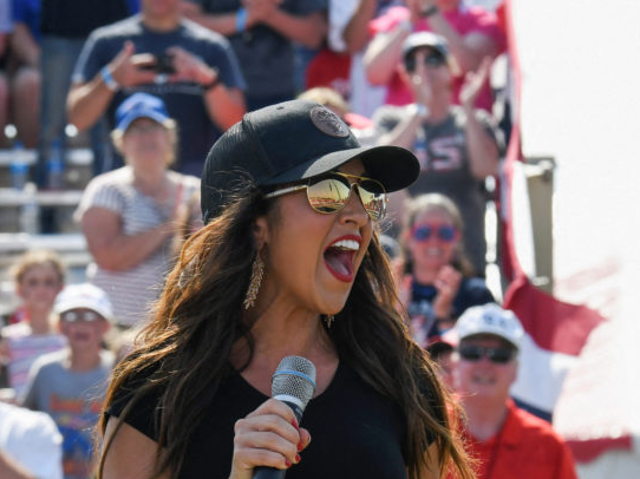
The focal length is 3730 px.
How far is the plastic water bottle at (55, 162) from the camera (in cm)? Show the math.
Edges: (55, 137), (54, 188)
Actual size: about 32.2 cm
Apparent size = sqrt((55 - 54)^2 + (188 - 137)^2) = 51 px
Distance = focal length * actual size / apparent size = 3730 * 32.2 / 51 = 2355.0 cm
